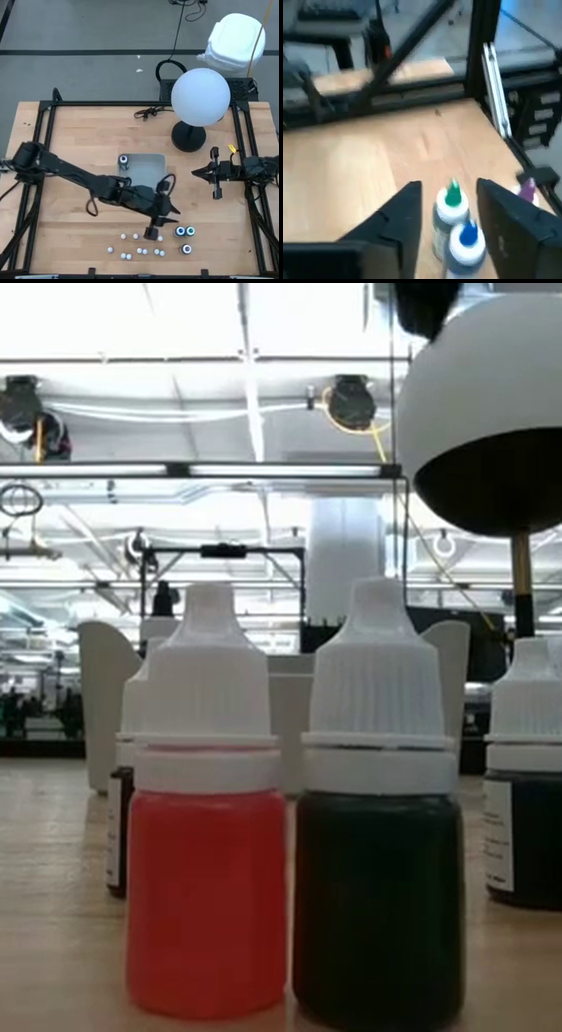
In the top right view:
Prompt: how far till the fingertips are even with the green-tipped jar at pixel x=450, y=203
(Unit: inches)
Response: 3.3

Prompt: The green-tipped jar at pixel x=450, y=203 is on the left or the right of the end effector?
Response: right

